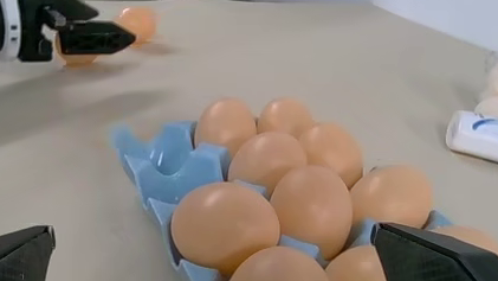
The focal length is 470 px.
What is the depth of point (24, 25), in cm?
38.6
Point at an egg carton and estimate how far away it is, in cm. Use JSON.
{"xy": [166, 168], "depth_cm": 29.1}
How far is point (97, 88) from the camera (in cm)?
44.6
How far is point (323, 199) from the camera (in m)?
0.23
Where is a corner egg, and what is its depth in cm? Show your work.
Position in the image: (224, 222)
Edge pixels: (180, 252), (263, 198)
Size in pixels = sqrt((263 - 180)^2 + (252 - 198)^2) = 99 px
Real size ≈ 4.6 cm
Distance = focal length * real size / size in pixels = 470 * 4.6 / 99 = 21.8 cm
